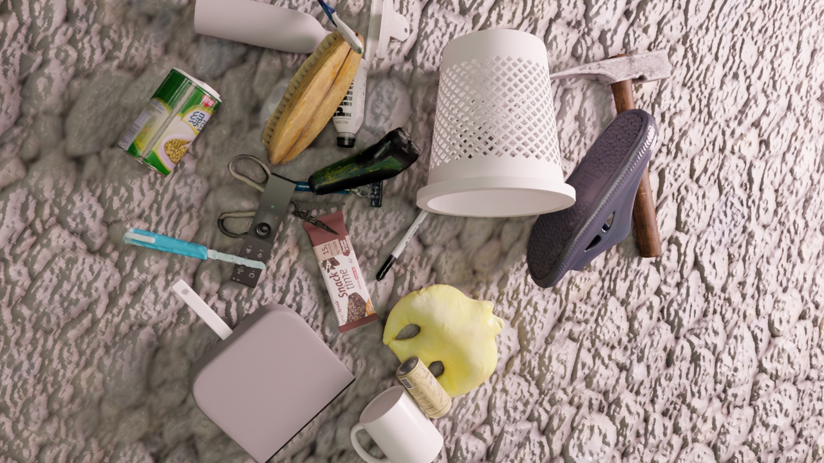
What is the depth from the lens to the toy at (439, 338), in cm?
80.2
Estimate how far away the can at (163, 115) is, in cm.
71.7
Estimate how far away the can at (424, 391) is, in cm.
78.3
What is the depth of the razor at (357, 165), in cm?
76.4
